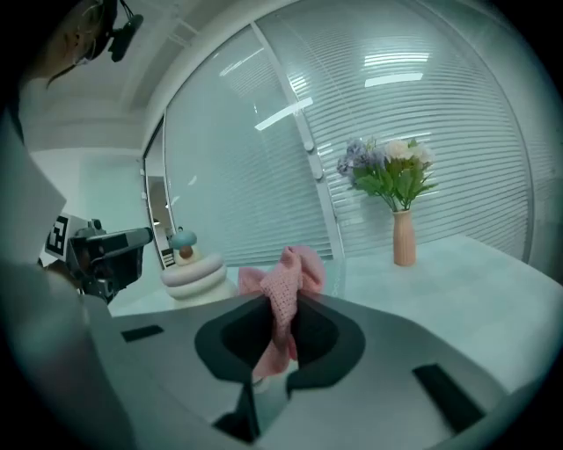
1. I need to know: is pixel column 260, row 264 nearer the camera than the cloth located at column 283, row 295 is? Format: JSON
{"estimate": false}
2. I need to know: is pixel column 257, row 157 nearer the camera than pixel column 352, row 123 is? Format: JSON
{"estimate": false}
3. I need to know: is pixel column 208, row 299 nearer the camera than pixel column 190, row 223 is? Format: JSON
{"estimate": true}
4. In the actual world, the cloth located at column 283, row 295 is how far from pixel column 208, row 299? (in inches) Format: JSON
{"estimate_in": 2.7}
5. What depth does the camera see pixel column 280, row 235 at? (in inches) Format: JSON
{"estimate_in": 20.8}
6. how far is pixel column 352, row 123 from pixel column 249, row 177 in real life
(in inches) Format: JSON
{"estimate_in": 17.3}
